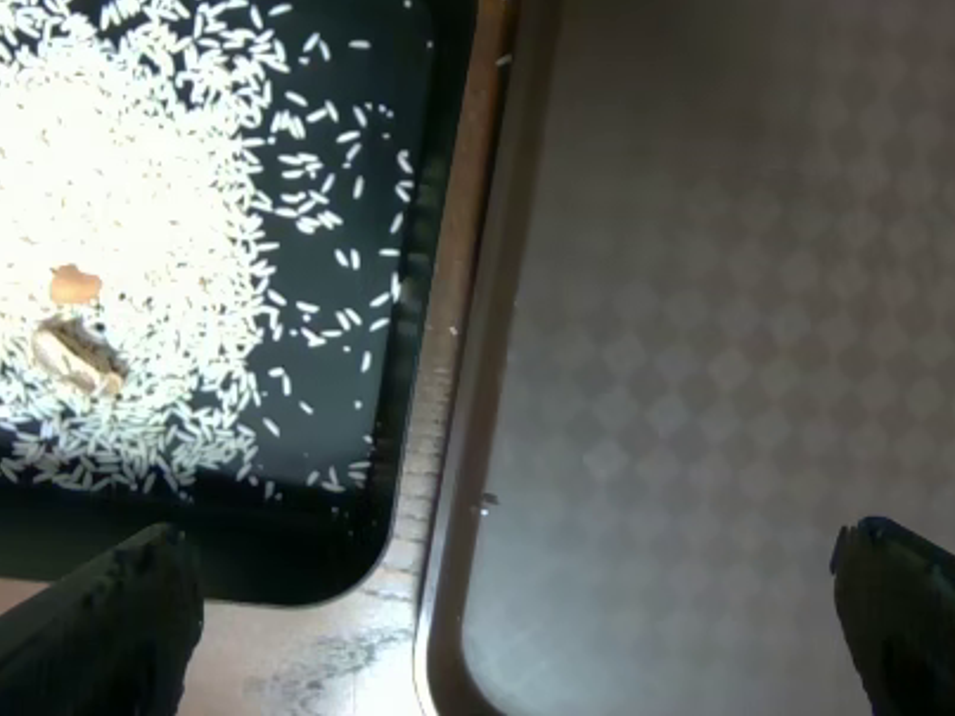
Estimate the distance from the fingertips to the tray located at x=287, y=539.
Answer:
16.1 centimeters
